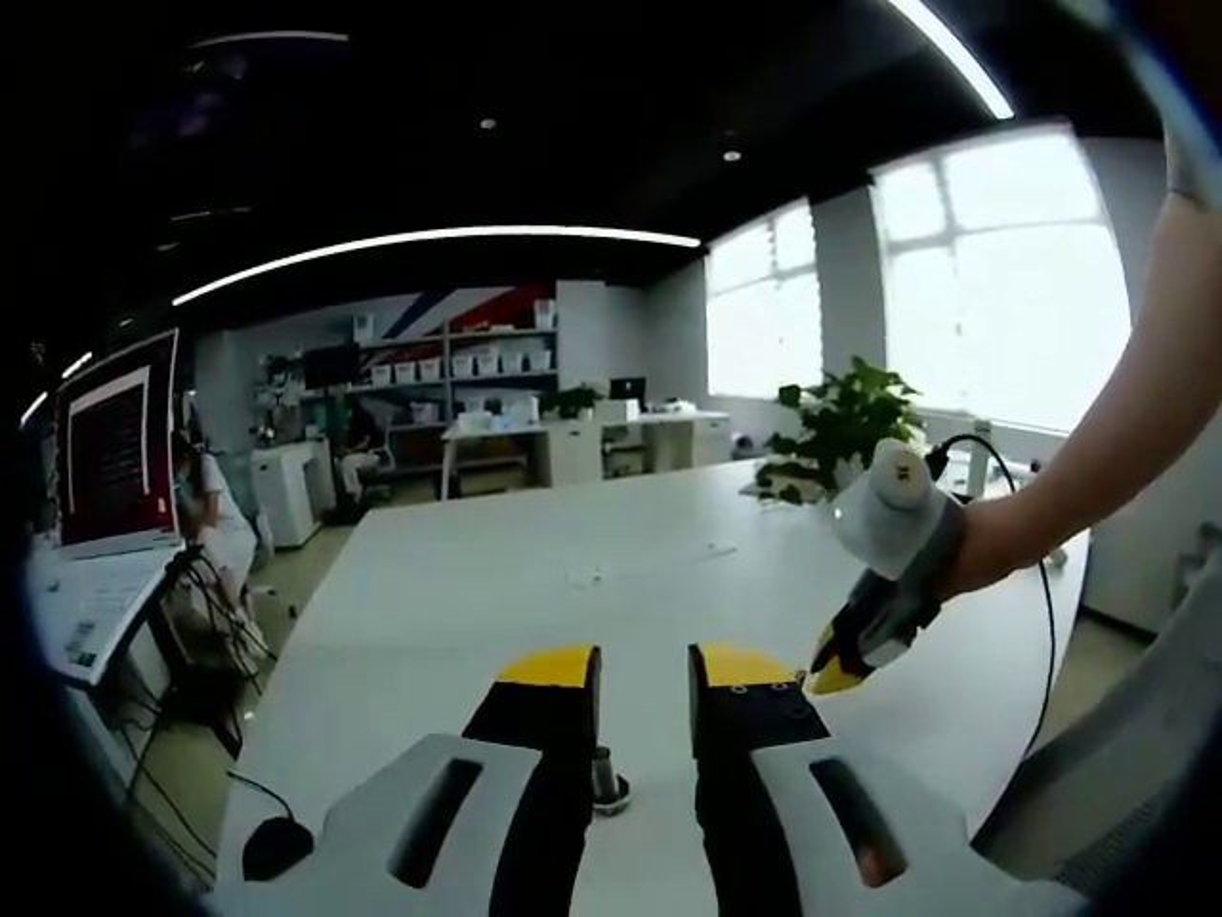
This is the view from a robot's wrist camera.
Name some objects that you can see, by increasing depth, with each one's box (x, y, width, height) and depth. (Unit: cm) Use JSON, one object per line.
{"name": "white desk", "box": [237, 462, 811, 455], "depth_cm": 45.4}
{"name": "green potted plant", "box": [756, 357, 166, 147], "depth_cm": 91.3}
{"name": "white cabinet", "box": [540, 422, 61, 65], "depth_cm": 315.8}
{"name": "computer monitor", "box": [302, 344, 59, 46], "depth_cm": 323.1}
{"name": "white cabinet", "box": [691, 418, 40, 50], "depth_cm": 329.5}
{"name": "white desk", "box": [441, 411, 288, 90], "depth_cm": 350.2}
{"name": "green potted plant", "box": [540, 384, 63, 36], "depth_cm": 358.4}
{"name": "computer monitor", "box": [609, 376, 36, 31], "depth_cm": 401.6}
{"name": "white storage bin", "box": [418, 357, 23, 25], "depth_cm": 506.5}
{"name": "white storage bin", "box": [411, 403, 28, 21], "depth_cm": 511.1}
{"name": "white storage bin", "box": [475, 353, 25, 23], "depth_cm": 531.3}
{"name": "white storage bin", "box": [500, 352, 25, 22], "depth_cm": 544.5}
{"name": "white storage bin", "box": [533, 300, 23, 31], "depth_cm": 546.1}
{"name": "white storage bin", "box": [527, 350, 25, 23], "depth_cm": 553.6}

